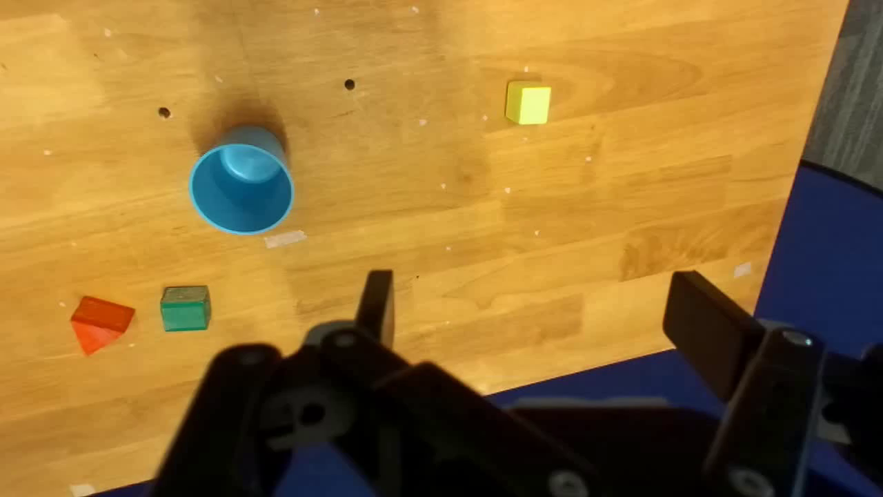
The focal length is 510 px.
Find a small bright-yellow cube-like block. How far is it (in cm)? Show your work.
Location: (536, 105)
Opposite edges: (526, 125), (529, 81)
Apparent span = √((529 - 526)² + (125 - 81)²) = 44 px
Real span ≈ 4.1 cm
Depth = focal length × real span / apparent span = 510 × 4.1 / 44 = 47.5 cm
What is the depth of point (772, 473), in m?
0.070
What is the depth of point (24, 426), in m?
0.570
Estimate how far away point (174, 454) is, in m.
0.081
